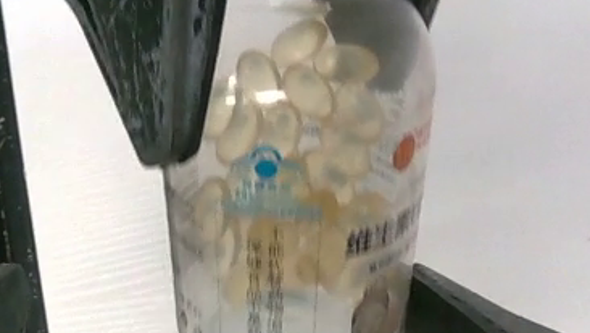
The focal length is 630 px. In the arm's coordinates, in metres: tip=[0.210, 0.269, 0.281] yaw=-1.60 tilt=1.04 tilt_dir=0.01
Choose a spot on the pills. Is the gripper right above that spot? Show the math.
Pills: pixel (287, 89)
Spot straight below the gripper: (208, 277)
Offset right in the image ~ 0.016 m
Offset up in the image ~ 0.026 m
Image right, in the arm's axes = (cos(yaw), sin(yaw)) = (cos(-1.60), sin(-1.60)) = (-0.029, -1.000)
Image up, in the arm's axes = (-sin(yaw), cos(yaw)) = (1.000, -0.029)
Move = offset right * image right + offset up * image up = 0.016 * (-0.029, -1.000) + 0.026 * (1.000, -0.029) = (0.026, -0.017) m
New position = tip + move = (0.210, 0.269) + (0.026, -0.017) = (0.236, 0.252) m
Length of the move = sqrt(0.026**2 + (-0.017)**2) = 0.031 m
Lined up (within 0.02 m)? 0.031 >= 0.02, so no
